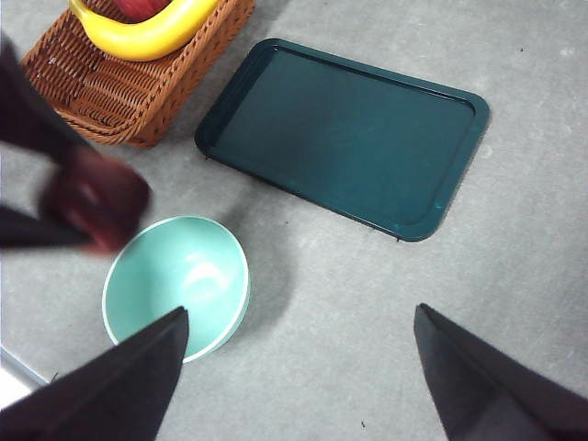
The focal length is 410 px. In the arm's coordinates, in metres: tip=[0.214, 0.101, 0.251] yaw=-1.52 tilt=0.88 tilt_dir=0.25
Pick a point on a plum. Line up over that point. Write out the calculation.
Plum: at (95, 198)
Where the gripper would land: (366, 392)
Error right in the image: about -0.120 m
Error up in the image: about 0.077 m
Image right, in the arm's axes = (cos(yaw), sin(yaw)) = (cos(-1.52), sin(-1.52)) = (0.051, -0.999)
Image up, in the arm's axes = (-sin(yaw), cos(yaw)) = (0.999, 0.051)
Move = error right * image right + error up * image up = -0.120 * (0.051, -0.999) + 0.077 * (0.999, 0.051) = (0.071, 0.124) m
Goal = tip + move = (0.214, 0.101) + (0.071, 0.124) = (0.285, 0.225) m
Distance to move = sqrt(0.071^2 + 0.124^2) = 0.143 m
Lined up before the move (within 0.02 m)? 0.143 >= 0.02, so no
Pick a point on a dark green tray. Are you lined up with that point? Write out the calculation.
Dark green tray: at (344, 134)
Where the gripper would land: (366, 392)
Error right in the image: about -0.005 m
Error up in the image: about 0.237 m
Image right, in the arm's axes = (cos(yaw), sin(yaw)) = (cos(-1.52), sin(-1.52)) = (0.051, -0.999)
Image up, in the arm's axes = (-sin(yaw), cos(yaw)) = (0.999, 0.051)
Move = error right * image right + error up * image up = -0.005 * (0.051, -0.999) + 0.237 * (0.999, 0.051) = (0.237, 0.017) m
Goal = tip + move = (0.214, 0.101) + (0.237, 0.017) = (0.451, 0.118) m
Distance to move = sqrt(0.237^2 + 0.017^2) = 0.238 m
Lined up (within 0.02 m)? 0.238 >= 0.02, so no
